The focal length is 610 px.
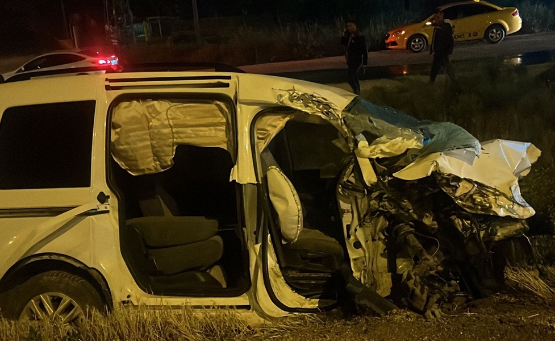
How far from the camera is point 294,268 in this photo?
14.5ft

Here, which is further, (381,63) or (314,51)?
(314,51)

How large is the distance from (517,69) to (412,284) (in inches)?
414

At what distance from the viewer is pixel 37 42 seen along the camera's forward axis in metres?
40.5

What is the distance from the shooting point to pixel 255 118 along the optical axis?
3.88 meters

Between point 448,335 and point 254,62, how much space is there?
64.3 feet

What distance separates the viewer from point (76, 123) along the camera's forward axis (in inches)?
156

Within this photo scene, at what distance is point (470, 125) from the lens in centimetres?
842

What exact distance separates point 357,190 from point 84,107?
1851mm

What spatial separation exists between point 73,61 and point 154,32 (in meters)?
13.1

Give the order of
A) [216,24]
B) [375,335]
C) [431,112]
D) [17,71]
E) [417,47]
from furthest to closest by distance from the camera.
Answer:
[216,24] → [417,47] → [17,71] → [431,112] → [375,335]

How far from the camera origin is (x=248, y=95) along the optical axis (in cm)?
388

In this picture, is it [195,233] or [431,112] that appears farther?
[431,112]

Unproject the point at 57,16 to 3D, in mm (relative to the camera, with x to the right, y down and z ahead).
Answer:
(-15694, -10969, 43142)

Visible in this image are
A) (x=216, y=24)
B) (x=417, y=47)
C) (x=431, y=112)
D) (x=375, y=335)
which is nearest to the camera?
(x=375, y=335)

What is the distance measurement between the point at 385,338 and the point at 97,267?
6.13 ft

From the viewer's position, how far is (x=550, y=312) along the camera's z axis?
3878 mm

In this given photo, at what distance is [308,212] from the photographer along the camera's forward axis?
16.2 feet

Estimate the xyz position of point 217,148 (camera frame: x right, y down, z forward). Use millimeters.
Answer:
(-497, -185, 5004)

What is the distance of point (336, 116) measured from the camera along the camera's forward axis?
403 cm

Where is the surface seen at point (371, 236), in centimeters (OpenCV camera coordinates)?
(61, 43, 395)

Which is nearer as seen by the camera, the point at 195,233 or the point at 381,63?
the point at 195,233

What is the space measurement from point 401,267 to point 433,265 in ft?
0.66
